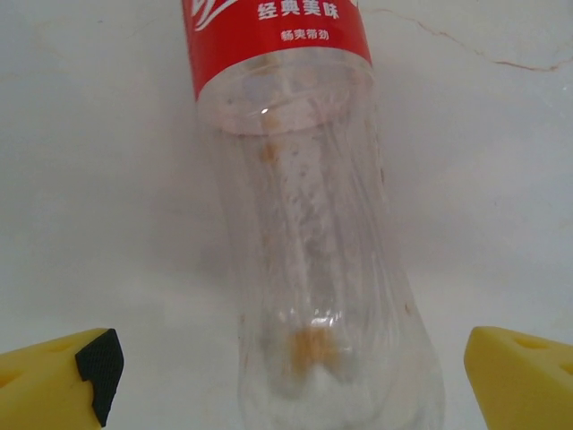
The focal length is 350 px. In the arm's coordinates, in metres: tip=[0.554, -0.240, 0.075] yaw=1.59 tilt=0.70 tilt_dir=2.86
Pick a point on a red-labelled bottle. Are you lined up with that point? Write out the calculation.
Red-labelled bottle: at (303, 224)
Going straight down, the gripper lands at: (264, 327)
Error right in the image ≈ 0.016 m
Error up in the image ≈ 0.042 m
Image right, in the arm's axes = (cos(yaw), sin(yaw)) = (cos(1.59), sin(1.59)) = (-0.019, 1.000)
Image up, in the arm's axes = (-sin(yaw), cos(yaw)) = (-1.000, -0.019)
Move = error right × image right + error up × image up = 0.016 × (-0.019, 1.000) + 0.042 × (-1.000, -0.019) = (-0.042, 0.015) m
New position = tip + move = (0.554, -0.240) + (-0.042, 0.015) = (0.512, -0.225) m
Length of the move = √((-0.042)² + 0.015²) = 0.045 m
Lined up (within 0.02 m)? 0.045 ≥ 0.02, so no
